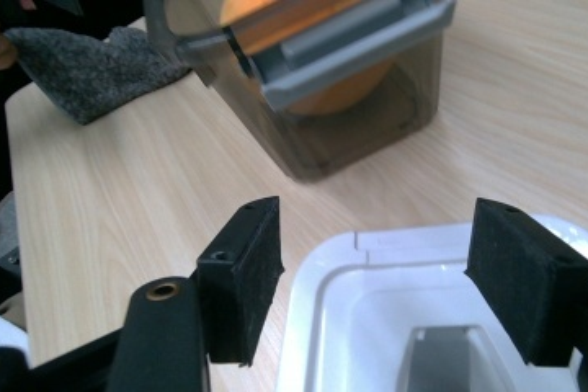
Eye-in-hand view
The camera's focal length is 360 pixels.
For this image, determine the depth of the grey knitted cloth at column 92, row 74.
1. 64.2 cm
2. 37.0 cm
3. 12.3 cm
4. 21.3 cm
2.
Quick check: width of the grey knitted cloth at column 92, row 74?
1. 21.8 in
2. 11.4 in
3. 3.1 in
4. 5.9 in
3.
